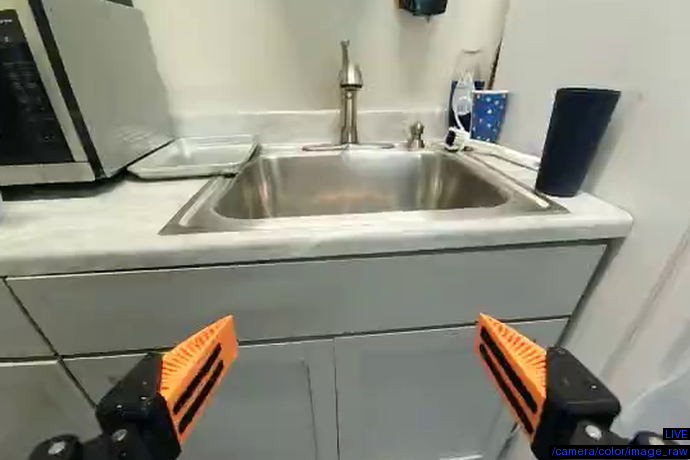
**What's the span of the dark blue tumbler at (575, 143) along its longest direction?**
0.169 m

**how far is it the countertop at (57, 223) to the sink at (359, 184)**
0.642 m

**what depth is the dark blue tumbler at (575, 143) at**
0.491 m

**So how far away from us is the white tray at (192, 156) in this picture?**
0.779 m

